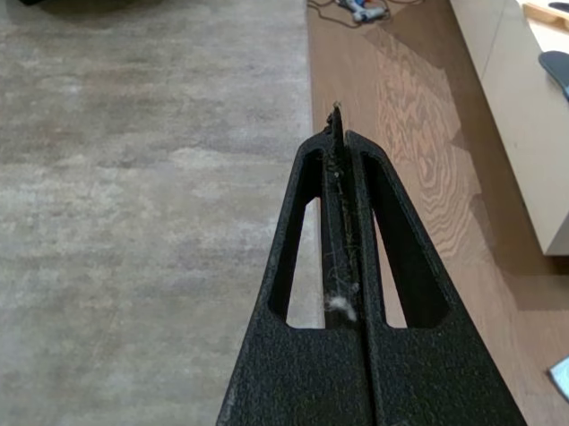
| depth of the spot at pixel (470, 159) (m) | 1.54 |
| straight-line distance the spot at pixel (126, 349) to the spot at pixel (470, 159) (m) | 0.98 |
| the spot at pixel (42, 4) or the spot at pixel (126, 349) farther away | spot at pixel (42, 4) |
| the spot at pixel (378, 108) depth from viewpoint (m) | 1.66 |
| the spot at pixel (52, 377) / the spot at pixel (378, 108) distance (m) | 1.08 |
